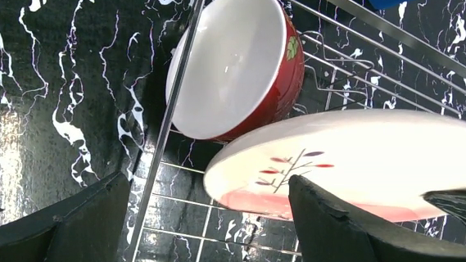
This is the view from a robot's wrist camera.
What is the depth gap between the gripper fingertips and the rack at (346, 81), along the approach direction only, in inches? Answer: 9.0
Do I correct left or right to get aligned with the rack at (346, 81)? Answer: right
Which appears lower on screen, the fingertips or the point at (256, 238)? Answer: the point at (256, 238)
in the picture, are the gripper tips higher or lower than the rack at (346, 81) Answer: lower
